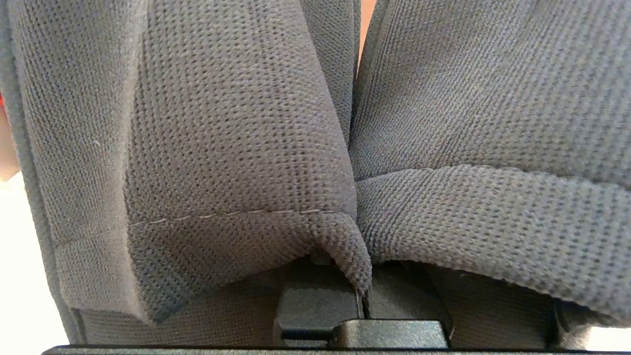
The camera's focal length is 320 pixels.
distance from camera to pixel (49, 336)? Depth: 652 millimetres.
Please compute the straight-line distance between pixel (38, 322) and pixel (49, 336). Somewhere around 53 millimetres.
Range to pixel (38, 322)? Around 676 millimetres.
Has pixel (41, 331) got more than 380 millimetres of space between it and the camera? Yes
